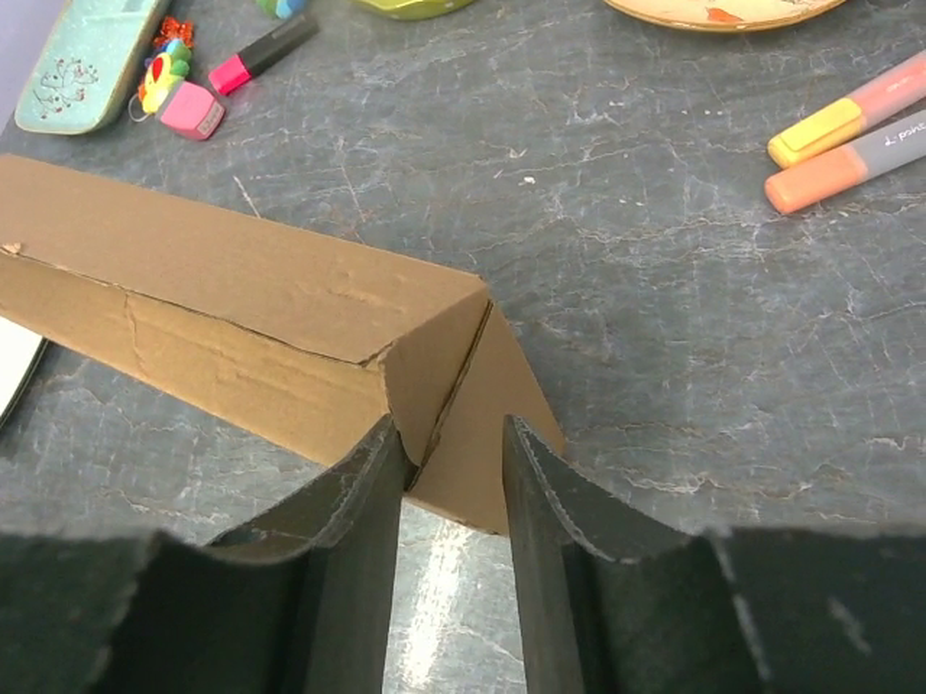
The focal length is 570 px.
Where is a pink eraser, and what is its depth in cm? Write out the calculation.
Position in the image: (191, 112)
Endpoints: (179, 132), (205, 90)
Size in the image = √((205 - 179)² + (132 - 90)²) = 49 px
True size ≈ 4.2 cm
Depth = focal length × true size / size in the image = 570 × 4.2 / 49 = 48.9 cm
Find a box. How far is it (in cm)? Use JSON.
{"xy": [297, 333], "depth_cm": 15.8}
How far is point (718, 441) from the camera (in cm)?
29.4
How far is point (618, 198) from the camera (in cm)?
35.2
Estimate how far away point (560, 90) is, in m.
0.389
